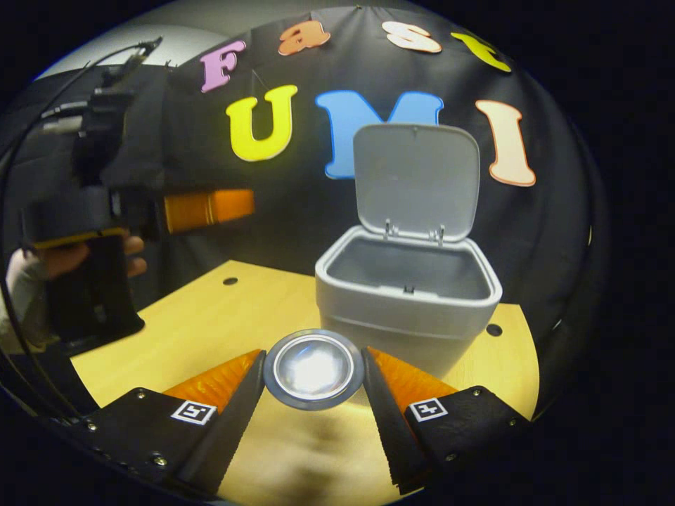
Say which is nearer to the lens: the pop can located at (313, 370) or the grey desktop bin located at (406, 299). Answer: the pop can
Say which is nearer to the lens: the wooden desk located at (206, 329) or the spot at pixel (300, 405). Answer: the spot at pixel (300, 405)
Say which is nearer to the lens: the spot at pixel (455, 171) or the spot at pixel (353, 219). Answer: the spot at pixel (455, 171)
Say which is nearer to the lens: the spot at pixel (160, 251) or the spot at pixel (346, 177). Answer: the spot at pixel (346, 177)
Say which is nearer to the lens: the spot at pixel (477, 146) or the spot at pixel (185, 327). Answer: the spot at pixel (477, 146)
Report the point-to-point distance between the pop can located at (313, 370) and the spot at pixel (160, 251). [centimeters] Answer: about 89.0 centimetres
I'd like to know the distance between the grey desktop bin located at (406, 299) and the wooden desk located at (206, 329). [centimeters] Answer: about 44.5 centimetres
